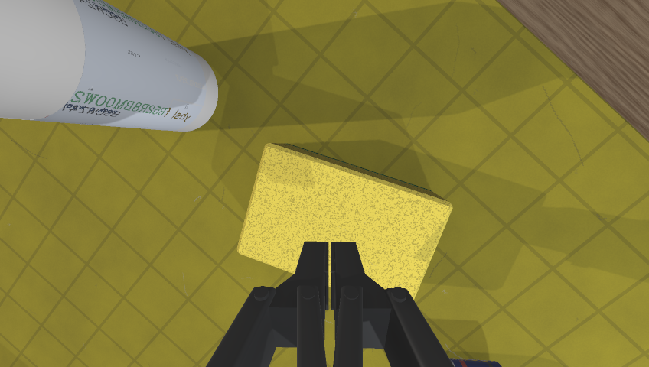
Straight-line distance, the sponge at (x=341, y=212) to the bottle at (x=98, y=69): 122 millimeters.
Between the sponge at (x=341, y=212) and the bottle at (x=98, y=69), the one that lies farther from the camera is the sponge.
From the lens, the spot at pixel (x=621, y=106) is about 811 millimeters away.
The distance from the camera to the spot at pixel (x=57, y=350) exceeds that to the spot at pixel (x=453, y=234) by 60 millimeters.
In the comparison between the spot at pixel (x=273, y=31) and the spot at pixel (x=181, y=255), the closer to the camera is the spot at pixel (x=273, y=31).
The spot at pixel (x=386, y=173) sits 176 millimeters from the camera.
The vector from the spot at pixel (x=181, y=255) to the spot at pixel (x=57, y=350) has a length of 164 millimeters.
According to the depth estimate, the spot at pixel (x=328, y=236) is 146 millimeters from the camera.
